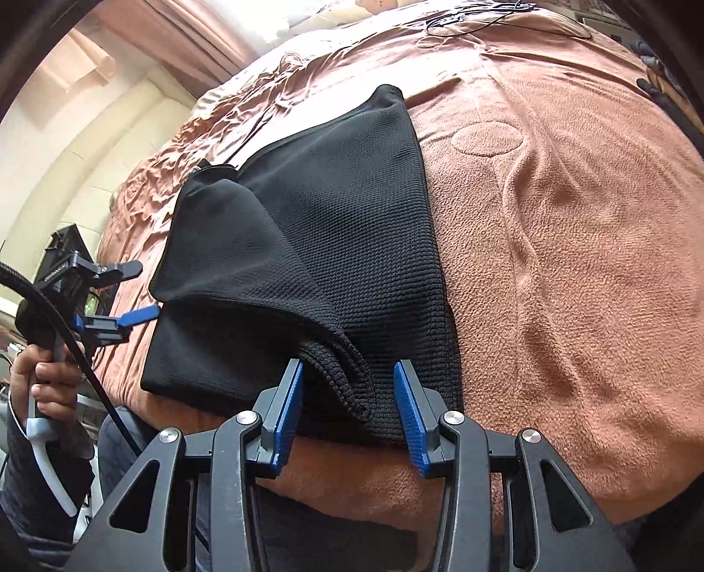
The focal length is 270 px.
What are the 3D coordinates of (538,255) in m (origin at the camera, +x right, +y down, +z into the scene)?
(0.097, -0.021, 0.116)

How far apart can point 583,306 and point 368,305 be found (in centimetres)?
10.9

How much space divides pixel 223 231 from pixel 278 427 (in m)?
0.167

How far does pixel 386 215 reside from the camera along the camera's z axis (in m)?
0.165

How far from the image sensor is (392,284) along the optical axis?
0.140m

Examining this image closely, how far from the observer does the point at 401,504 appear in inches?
3.91

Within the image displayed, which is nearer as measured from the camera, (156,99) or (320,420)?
(320,420)

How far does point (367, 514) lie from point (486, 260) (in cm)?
14.4

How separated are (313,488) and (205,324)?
0.128 metres

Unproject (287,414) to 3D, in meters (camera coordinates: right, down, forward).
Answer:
(-0.020, 0.039, 0.084)

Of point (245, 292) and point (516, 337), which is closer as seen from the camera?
point (516, 337)

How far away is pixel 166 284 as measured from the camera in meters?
0.206

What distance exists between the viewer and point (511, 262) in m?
0.125

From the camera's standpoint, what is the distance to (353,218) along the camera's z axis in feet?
0.575

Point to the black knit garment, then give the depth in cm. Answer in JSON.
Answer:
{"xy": [335, 247], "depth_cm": 17.2}

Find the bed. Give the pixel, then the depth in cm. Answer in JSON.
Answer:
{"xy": [572, 229], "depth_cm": 11.0}

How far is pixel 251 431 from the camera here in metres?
0.072

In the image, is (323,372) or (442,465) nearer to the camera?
(442,465)

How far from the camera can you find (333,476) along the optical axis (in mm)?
123
